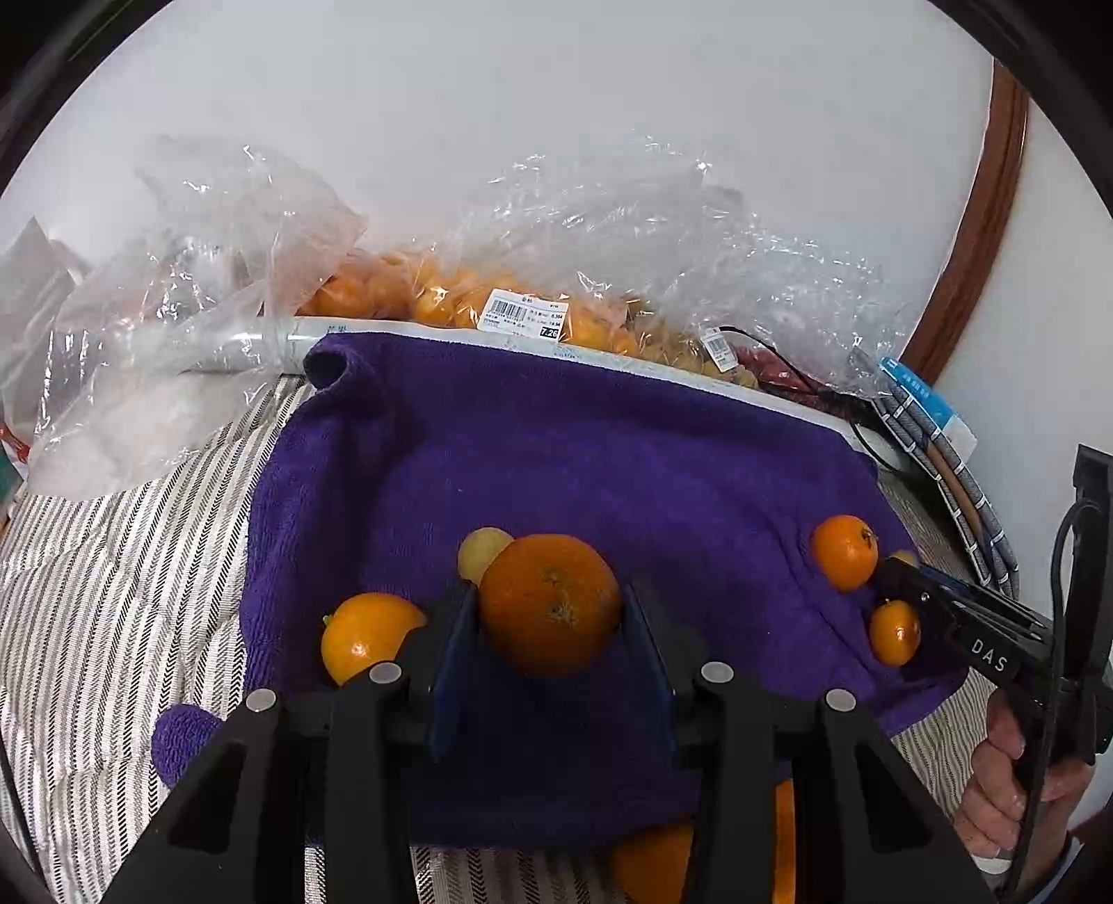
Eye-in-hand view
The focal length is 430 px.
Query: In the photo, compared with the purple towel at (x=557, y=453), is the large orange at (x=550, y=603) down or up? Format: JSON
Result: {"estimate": "down"}
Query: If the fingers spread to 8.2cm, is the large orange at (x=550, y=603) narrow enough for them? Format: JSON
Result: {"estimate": true}
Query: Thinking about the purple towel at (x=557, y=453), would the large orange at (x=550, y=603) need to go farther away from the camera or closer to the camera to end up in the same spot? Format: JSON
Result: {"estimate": "farther"}
